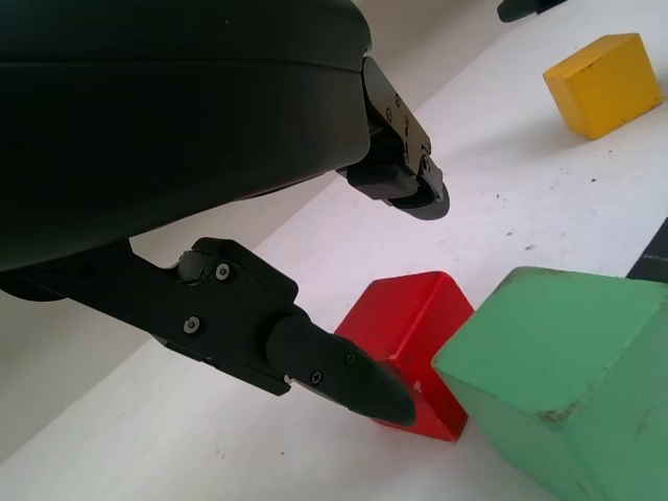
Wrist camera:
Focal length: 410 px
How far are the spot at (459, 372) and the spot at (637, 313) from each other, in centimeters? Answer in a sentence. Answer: A straight line from the spot at (459, 372) to the spot at (637, 313) would be 4.6cm long.
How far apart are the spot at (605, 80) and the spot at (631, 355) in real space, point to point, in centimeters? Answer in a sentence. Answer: Measured in 3D, the distance from the spot at (605, 80) to the spot at (631, 355) is 23.3cm.
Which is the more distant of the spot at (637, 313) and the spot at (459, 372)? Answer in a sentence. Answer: Of the pair the spot at (637, 313) and the spot at (459, 372), the one farther out is the spot at (459, 372).
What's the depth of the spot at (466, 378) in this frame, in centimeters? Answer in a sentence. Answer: The camera sees the spot at (466, 378) at a depth of 11.3cm.
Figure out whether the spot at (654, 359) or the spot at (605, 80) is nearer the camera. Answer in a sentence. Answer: Of the spot at (605, 80) and the spot at (654, 359), nearest the camera position is the spot at (654, 359).
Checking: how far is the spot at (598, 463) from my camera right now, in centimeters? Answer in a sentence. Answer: The estimated depth of the spot at (598, 463) from the camera is 9.2cm.
